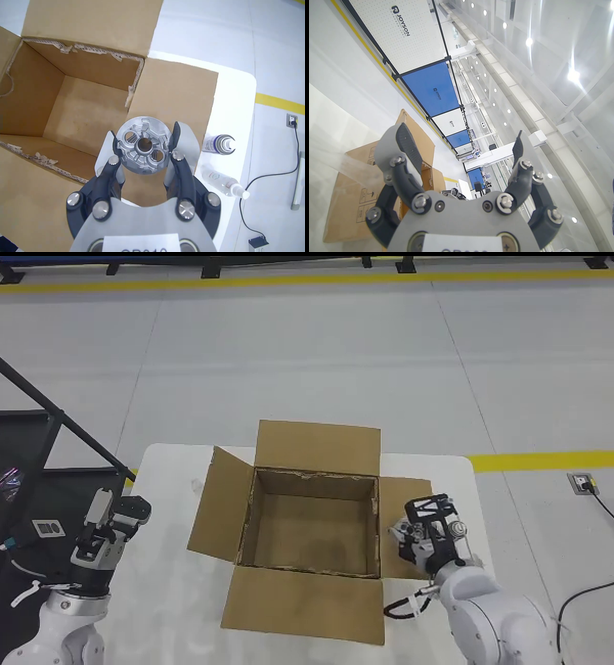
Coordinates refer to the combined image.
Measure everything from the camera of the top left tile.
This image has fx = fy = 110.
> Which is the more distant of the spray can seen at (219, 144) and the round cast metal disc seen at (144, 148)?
the spray can
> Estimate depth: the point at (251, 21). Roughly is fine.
40 inches
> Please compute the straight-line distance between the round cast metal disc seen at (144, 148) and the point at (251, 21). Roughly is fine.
70 inches
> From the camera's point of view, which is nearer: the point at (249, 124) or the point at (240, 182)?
the point at (249, 124)
